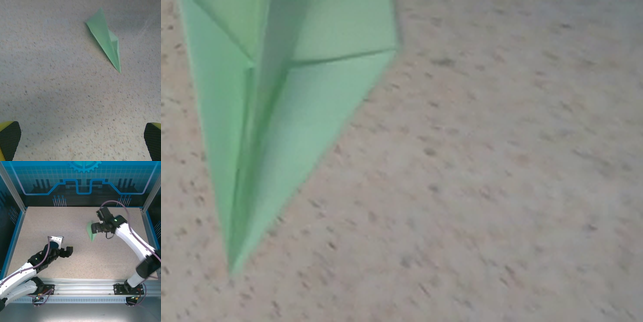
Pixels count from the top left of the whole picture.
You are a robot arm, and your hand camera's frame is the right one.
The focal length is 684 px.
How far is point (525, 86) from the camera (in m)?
0.33
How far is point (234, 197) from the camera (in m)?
0.32
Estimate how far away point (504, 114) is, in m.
0.32
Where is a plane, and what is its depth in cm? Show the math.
Position in the image: (286, 27)
Endpoints: (191, 66), (396, 29)
Apparent size = sqrt((396 - 191)^2 + (66 - 29)^2) = 208 px
Actual size ≈ 10.1 cm
Depth = focal length * actual size / apparent size = 684 * 10.1 / 208 = 33.2 cm
